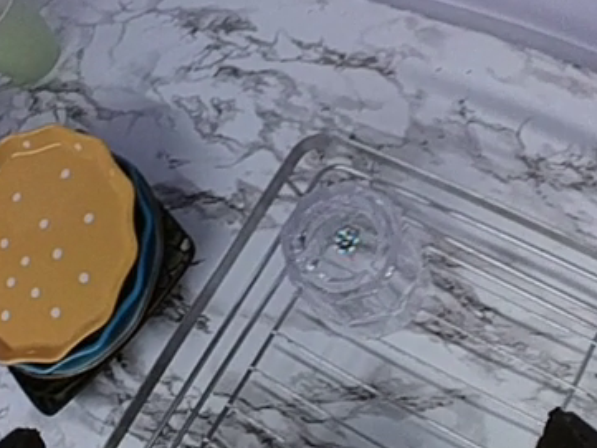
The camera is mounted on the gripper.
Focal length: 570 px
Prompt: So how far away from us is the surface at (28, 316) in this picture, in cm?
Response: 41

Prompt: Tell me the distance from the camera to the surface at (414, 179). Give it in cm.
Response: 42

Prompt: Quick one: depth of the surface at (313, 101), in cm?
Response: 47

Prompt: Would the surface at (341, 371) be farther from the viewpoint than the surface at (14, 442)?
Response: yep

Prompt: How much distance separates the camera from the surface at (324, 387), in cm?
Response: 39

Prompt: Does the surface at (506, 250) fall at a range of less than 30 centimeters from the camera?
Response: nope

